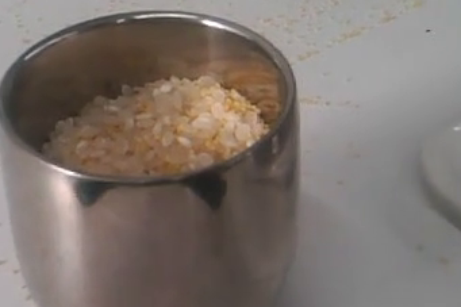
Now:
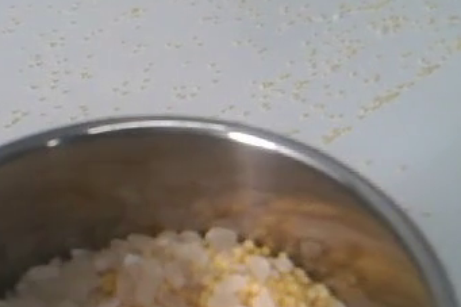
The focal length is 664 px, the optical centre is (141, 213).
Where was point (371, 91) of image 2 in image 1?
[341, 29]
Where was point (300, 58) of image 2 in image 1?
[295, 4]
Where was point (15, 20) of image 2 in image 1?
out of view
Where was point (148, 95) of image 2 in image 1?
hidden
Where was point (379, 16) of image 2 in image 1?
out of view
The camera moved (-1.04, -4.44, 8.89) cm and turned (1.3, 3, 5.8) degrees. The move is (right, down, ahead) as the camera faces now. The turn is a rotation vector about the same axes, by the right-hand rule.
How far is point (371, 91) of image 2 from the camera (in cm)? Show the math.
Match in image 1: (341, 29)
Lens distortion: small
With the camera's turn undone = (341, 29) rotated by (-1.3, -3, -5.8) degrees = (284, 30)
Parallax in x = 284 - 371 = -87 px
Pixels from centre = 284 - 141 = 143 px
Depth = (focal length × move right - pixels from centre × move ahead) / parallax = (664 × (-1.04) - 143 × 8.89) / (-87) = (-690.56 - 1271.27) / (-87) = -1961.83 / (-87) = 22.5 cm
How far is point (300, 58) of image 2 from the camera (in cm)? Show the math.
Match in image 1: (295, 4)
Lens distortion: small
With the camera's turn undone = (295, 4) rotated by (-1.3, -3, -5.8) degrees = (237, 10)
Parallax in x = 237 - 300 = -63 px
Pixels from centre = 237 - 141 = 96 px
Depth = (focal length × move right - pixels from centre × move ahead) / parallax = (664 × (-1.04) - 96 × 8.89) / (-63) = (-690.56 - 853.44) / (-63) = -1544 / (-63) = 24.5 cm
